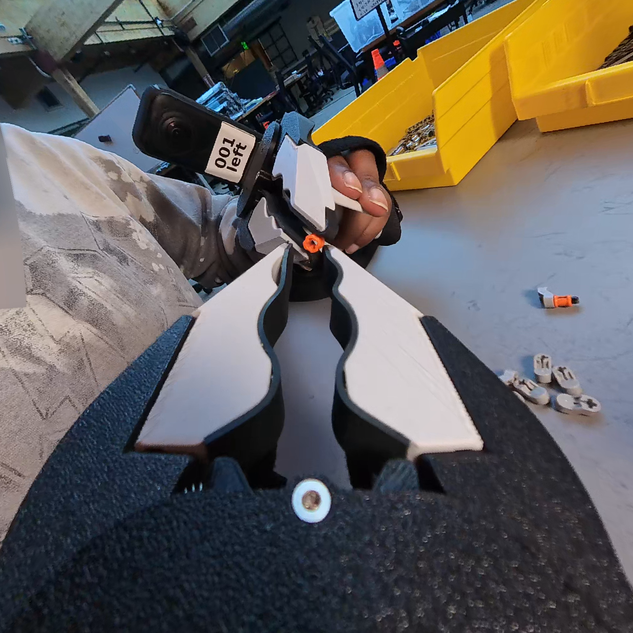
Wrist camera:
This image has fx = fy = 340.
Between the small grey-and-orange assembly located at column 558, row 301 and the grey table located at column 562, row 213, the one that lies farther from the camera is the grey table.
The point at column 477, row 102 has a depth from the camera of 13.2 inches.
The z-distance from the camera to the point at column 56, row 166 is 11.7 inches.
